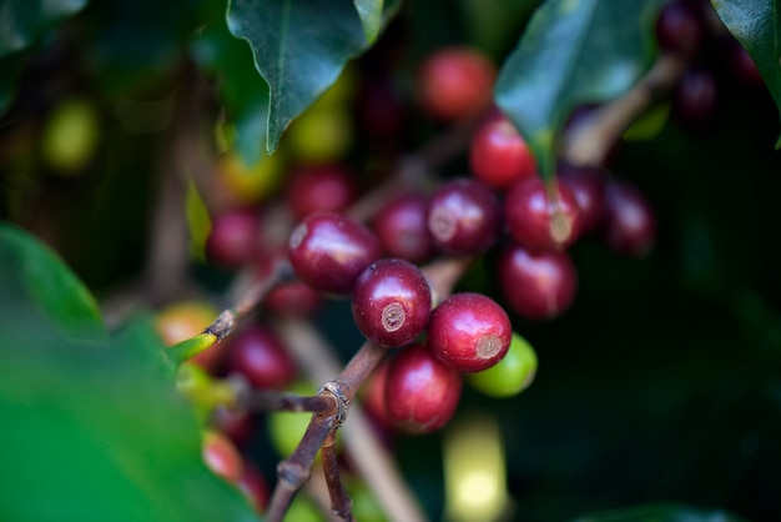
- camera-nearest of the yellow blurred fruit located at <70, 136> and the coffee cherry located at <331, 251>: The coffee cherry
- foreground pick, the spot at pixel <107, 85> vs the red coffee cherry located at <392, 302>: The red coffee cherry located at <392, 302>
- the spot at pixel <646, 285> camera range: 0.301 meters
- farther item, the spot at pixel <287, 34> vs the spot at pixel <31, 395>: The spot at pixel <287, 34>
